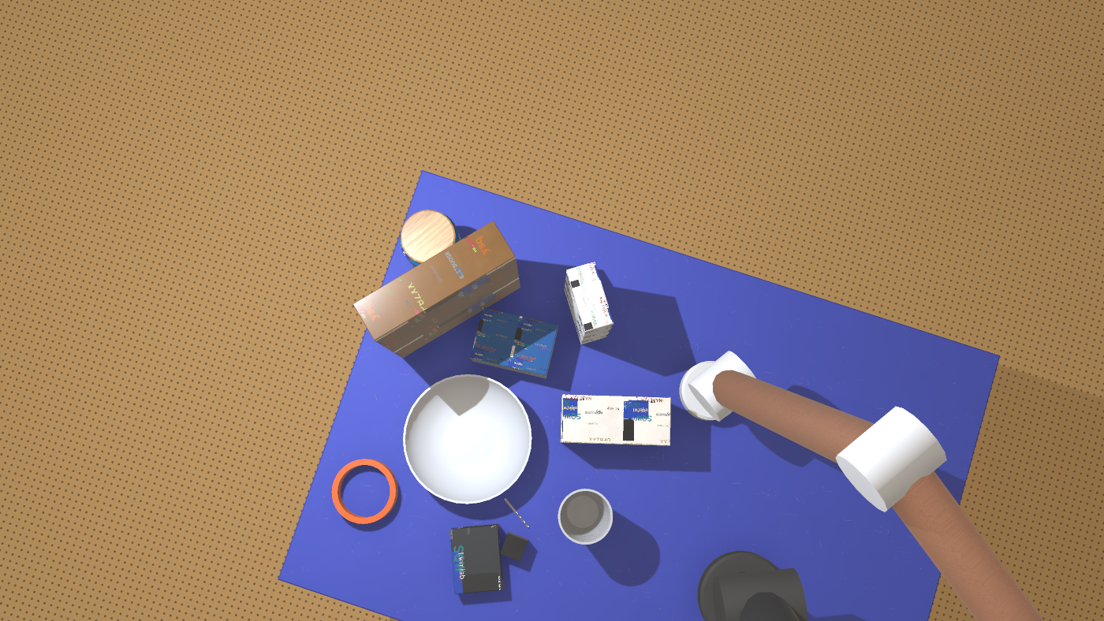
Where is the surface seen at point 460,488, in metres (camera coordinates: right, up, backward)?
(-0.134, -0.258, -1.522)

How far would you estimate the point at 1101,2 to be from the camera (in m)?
2.284

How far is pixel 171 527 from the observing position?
2128 mm

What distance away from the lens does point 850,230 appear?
2215mm

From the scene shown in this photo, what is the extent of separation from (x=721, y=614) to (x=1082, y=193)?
1.400m

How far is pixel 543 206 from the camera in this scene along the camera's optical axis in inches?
87.34

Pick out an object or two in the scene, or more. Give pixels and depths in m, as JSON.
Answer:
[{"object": "block", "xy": [513, 546], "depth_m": 1.501}, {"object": "cup", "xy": [585, 516], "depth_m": 1.534}]

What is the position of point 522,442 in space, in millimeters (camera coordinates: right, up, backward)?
(-43, -192, -1524)

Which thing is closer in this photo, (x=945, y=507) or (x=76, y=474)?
(x=945, y=507)

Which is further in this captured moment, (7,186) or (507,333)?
(7,186)

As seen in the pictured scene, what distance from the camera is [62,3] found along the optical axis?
2.271 metres

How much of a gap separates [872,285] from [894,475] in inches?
52.79

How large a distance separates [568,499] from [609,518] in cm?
6.2

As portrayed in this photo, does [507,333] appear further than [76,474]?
No

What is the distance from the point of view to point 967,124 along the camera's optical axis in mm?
2247

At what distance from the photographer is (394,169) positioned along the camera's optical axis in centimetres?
222.7

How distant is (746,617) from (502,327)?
1.690 feet

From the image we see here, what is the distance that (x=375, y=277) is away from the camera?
2.197 metres
